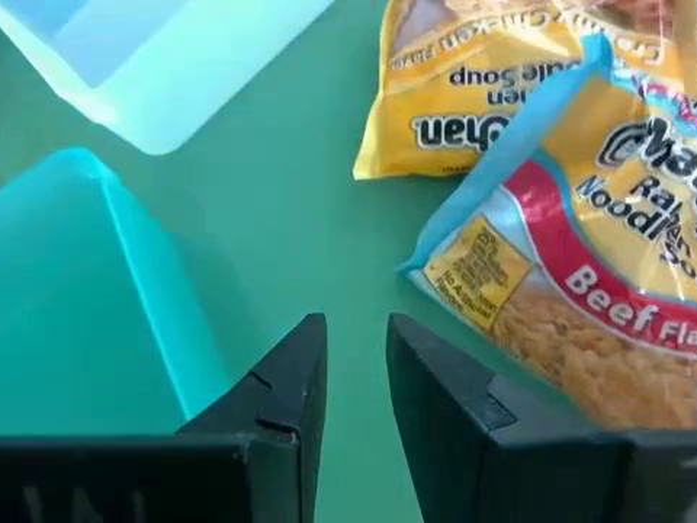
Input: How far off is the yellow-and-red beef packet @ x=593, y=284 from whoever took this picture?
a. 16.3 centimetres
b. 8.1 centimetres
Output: a. 16.3 centimetres
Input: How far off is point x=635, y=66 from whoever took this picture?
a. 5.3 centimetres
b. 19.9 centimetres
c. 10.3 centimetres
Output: b. 19.9 centimetres
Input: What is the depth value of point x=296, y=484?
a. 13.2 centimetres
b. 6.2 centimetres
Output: b. 6.2 centimetres
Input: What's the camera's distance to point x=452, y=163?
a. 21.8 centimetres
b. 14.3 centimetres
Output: a. 21.8 centimetres
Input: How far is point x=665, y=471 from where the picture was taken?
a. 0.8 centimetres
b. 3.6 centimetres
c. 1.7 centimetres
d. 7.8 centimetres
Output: b. 3.6 centimetres
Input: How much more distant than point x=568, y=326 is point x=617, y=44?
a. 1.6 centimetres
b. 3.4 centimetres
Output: b. 3.4 centimetres
